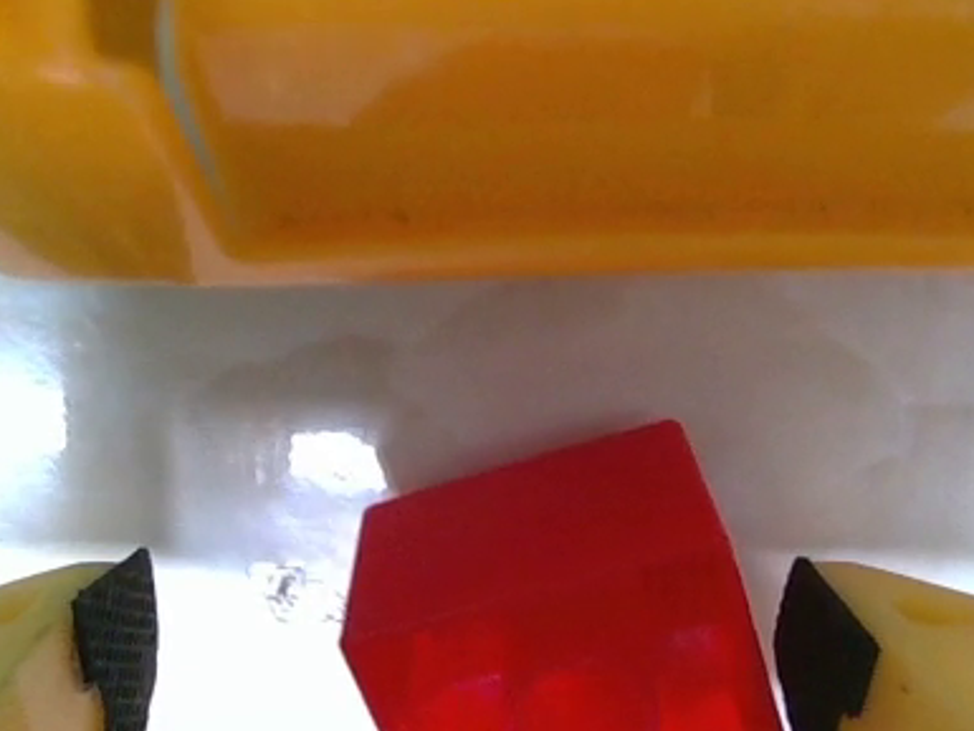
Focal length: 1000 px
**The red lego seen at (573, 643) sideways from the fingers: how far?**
Right 8 mm.

